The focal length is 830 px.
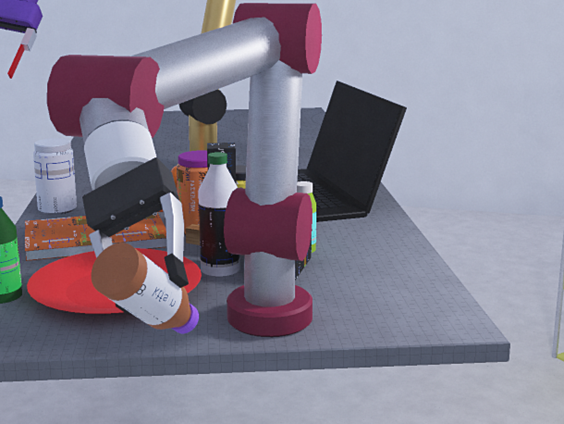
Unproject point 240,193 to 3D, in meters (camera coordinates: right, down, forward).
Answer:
(-0.056, -0.026, 1.129)

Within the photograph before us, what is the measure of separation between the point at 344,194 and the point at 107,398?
134.3 centimetres

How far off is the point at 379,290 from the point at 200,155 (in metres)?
0.436

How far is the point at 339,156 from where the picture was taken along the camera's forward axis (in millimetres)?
1798

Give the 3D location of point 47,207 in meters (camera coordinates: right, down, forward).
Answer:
(-0.468, -0.008, 1.641)

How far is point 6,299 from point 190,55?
0.515 meters

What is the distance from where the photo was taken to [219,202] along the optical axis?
1.304 metres

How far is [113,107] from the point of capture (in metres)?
0.868

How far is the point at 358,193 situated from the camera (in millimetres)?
1678

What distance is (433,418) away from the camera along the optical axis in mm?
2593

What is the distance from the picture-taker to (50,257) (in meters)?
1.417

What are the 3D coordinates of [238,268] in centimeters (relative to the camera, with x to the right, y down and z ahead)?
(-7.2, 9.1, 136.0)

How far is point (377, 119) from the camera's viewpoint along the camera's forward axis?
5.494 ft

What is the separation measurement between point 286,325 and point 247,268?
93 mm

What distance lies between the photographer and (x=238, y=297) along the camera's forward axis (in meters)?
1.172

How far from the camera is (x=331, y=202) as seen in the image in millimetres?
1688

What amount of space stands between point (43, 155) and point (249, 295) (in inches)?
26.04

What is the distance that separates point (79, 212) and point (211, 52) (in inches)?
30.55
